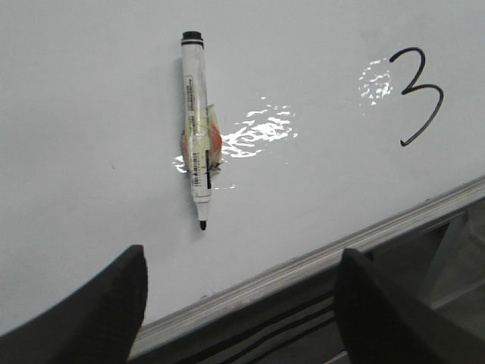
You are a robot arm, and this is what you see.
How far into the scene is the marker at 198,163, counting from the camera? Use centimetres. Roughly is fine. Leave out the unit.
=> 26
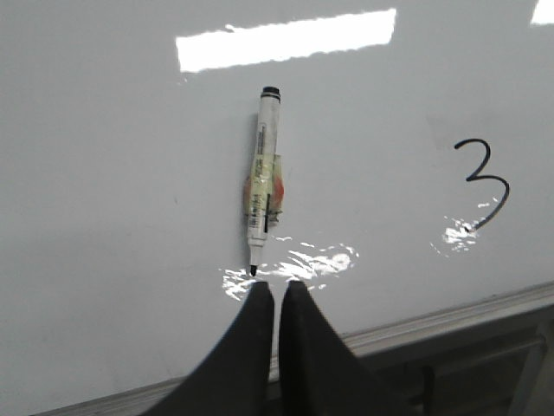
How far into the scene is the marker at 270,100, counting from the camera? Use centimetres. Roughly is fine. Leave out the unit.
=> 31
